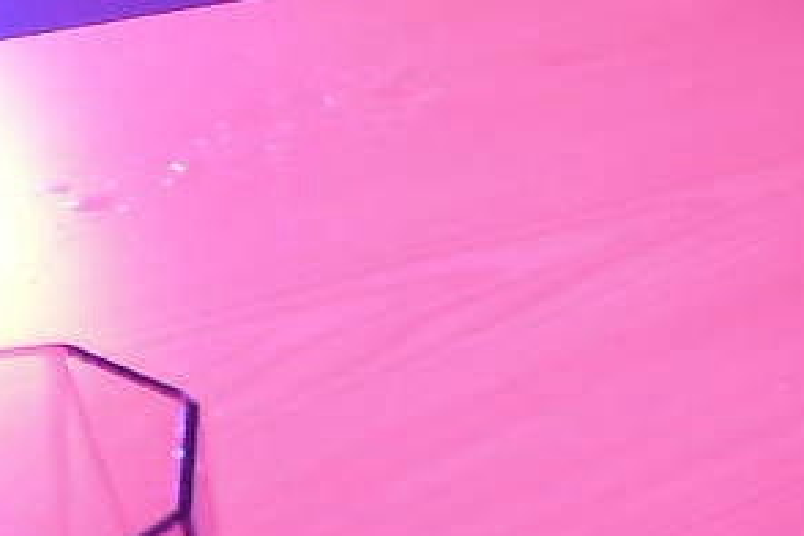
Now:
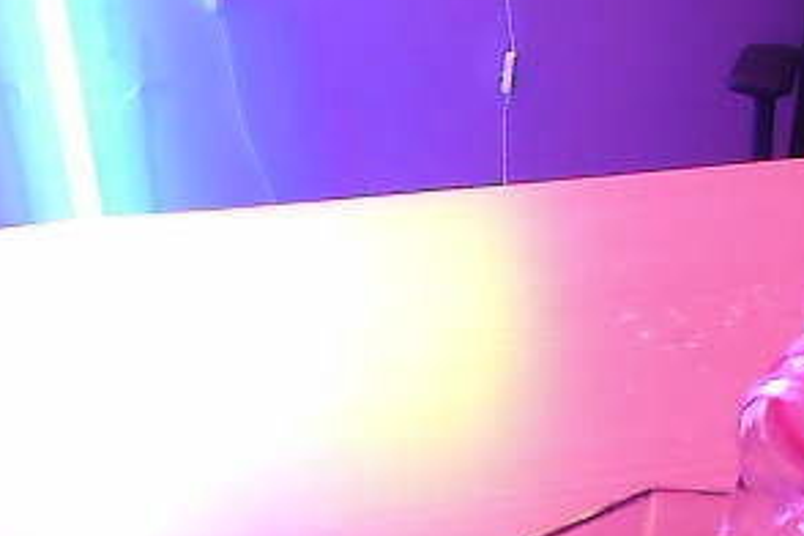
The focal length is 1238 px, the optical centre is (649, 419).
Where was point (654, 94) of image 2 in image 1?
out of view
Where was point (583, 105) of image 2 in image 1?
out of view
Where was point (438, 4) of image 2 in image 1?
out of view
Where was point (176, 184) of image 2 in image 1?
out of view
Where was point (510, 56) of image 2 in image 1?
out of view
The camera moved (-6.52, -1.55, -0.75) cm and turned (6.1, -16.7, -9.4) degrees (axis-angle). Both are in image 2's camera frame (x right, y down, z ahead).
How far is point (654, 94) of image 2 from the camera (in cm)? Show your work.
Same point in image 1: out of view, so can't triangulate
Depth by eye ≈ 194.9 cm
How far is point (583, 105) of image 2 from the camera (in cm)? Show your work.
Same point in image 1: out of view, so can't triangulate
Depth by eye ≈ 191.8 cm
